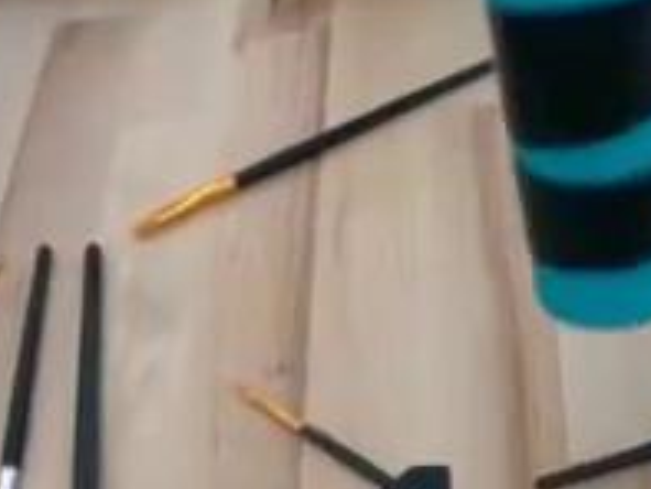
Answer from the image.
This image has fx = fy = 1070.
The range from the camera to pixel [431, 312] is 40.1 cm.
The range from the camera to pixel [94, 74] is 53.4 cm.
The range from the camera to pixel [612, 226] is 19.3 cm.
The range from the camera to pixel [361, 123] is 46.8 cm.
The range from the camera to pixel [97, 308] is 43.7 cm.
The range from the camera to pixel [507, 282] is 40.1 cm.
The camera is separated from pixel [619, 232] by 19.4 cm.
